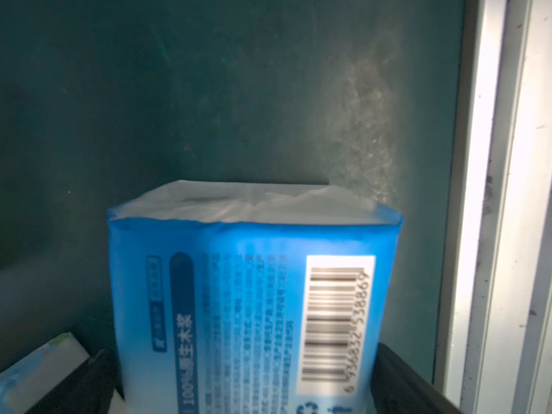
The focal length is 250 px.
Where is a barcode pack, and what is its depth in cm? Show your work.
Position in the image: (249, 271)
Opposite edges: (113, 297), (385, 297)
Span in the image = 385 - 113 = 272 px
Physical span ≈ 8.3 cm
Depth = focal length × physical span / span in the image = 250 × 8.3 / 272 = 7.6 cm
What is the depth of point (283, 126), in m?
0.136
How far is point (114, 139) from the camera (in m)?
0.147
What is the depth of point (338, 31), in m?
0.123
